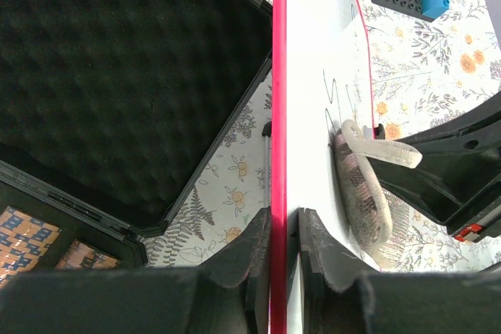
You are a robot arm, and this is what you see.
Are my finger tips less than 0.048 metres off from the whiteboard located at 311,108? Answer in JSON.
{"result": false}
